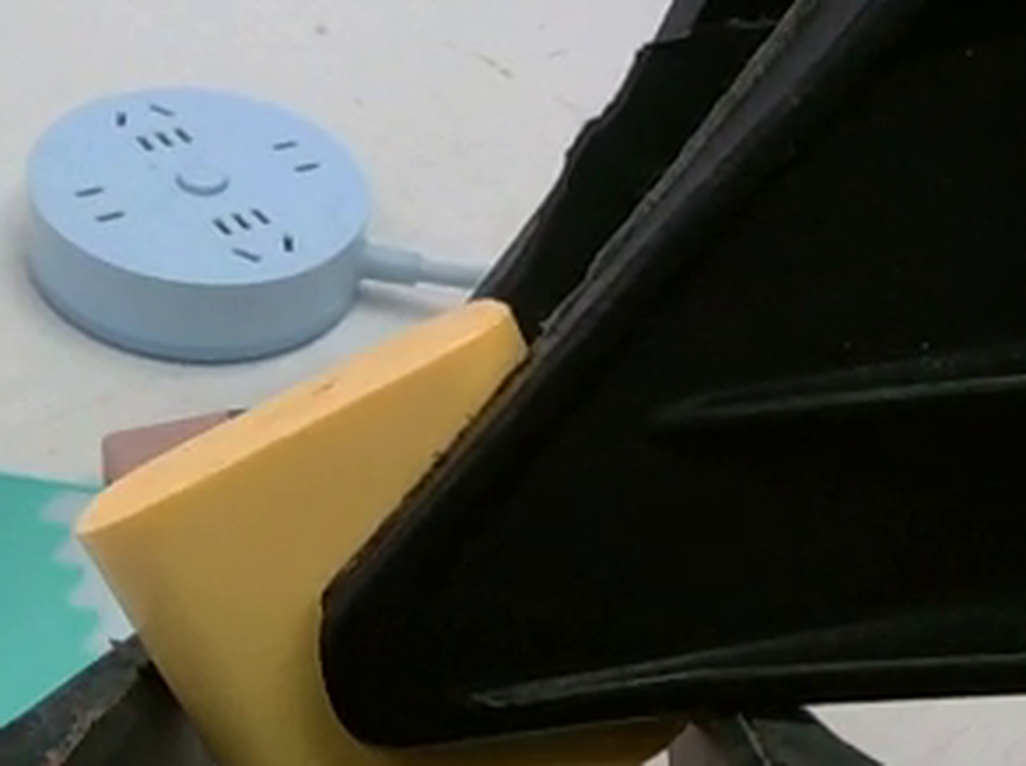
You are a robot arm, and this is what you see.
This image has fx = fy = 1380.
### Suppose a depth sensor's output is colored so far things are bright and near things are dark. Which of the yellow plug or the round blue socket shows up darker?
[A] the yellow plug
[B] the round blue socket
A

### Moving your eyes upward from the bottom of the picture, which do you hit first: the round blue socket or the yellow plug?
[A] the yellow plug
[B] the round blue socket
A

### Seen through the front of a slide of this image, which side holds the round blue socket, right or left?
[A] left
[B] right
A

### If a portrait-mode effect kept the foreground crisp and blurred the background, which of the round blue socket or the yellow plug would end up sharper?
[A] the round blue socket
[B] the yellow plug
B

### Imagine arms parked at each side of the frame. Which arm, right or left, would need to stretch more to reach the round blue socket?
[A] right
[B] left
A

